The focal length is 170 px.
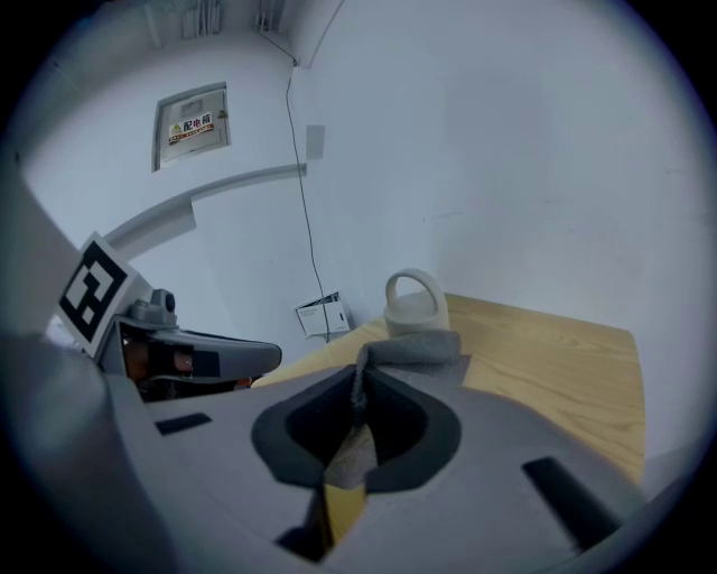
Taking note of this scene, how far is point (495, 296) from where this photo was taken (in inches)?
14.46

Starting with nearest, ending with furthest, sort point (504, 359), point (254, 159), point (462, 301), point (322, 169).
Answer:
point (504, 359) → point (462, 301) → point (254, 159) → point (322, 169)

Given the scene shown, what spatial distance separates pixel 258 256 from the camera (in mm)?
823

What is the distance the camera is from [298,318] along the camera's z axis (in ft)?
3.172

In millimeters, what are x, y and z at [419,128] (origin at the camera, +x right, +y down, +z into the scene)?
(165, -422, 357)

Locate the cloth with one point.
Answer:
(409, 350)

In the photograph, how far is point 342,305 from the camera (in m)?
0.918

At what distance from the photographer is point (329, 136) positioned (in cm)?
71.0

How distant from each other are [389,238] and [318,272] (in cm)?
51.9

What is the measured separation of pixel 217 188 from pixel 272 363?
1.026 meters

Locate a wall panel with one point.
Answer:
(192, 126)

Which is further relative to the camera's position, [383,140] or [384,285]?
[384,285]

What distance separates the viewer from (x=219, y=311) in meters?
0.748

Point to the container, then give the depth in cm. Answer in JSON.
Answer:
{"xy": [415, 302], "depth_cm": 14.4}

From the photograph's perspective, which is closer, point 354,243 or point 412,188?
point 412,188

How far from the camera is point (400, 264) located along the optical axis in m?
0.648

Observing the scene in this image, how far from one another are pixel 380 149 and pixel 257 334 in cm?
107.0

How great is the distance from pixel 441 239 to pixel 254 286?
90.3 cm

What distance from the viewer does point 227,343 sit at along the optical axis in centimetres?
10.1

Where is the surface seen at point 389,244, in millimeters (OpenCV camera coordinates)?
(119, -147, 664)
